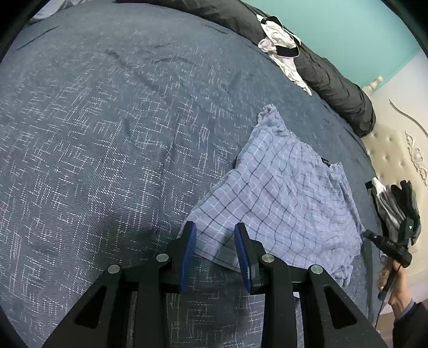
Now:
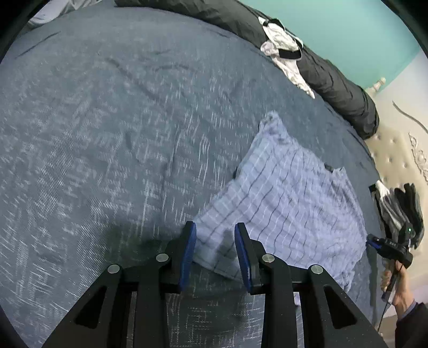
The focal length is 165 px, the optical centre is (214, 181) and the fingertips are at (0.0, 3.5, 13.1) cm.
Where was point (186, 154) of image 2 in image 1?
[186, 142]
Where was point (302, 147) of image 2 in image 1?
[300, 141]
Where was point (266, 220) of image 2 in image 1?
[266, 210]
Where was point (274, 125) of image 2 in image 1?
[272, 117]
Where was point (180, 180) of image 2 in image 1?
[180, 167]
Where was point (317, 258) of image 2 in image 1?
[317, 251]
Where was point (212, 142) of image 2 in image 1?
[211, 132]
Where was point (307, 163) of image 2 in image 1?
[305, 156]
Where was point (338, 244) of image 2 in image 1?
[337, 236]
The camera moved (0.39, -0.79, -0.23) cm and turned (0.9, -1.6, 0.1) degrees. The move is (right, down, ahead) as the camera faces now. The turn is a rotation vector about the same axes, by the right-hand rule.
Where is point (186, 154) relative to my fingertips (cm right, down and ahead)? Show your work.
Match in image 1: (186, 142)
Lens distortion: small
Without the rotation = (186, 142) rotated by (-0.9, 1.6, -0.1) degrees = (191, 145)
Disparity in y = 145 − 154 = -9 px, too small to triangulate
Depth ≈ 14.8 cm
Right of the camera = (x − centre x) × depth / focal length = (186 − 214) × 14.8 / 165 = -2.5 cm
Down from the camera = (y − centre y) × depth / focal length = (154 − 181) × 14.8 / 165 = -2.4 cm
From the fingertips = (right, down, depth) − fingertips = (-2.5, -2.4, 14.8) − (0.0, 3.5, 13.1) = (-2.5, -5.9, 1.7) cm
If I closed now, would that point be between the fingertips? no
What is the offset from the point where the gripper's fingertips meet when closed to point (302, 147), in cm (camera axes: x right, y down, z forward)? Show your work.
Match in image 1: (300, 141)
Lens distortion: too large to triangulate
Depth ≈ 25.6 cm
Right of the camera ≈ 15.4 cm
Down from the camera ≈ -6.1 cm
From the fingertips = (right, down, depth) − fingertips = (15.4, -6.1, 25.6) − (0.0, 3.5, 13.1) = (15.4, -9.6, 12.5) cm
If I closed now, would that point be between the fingertips? no
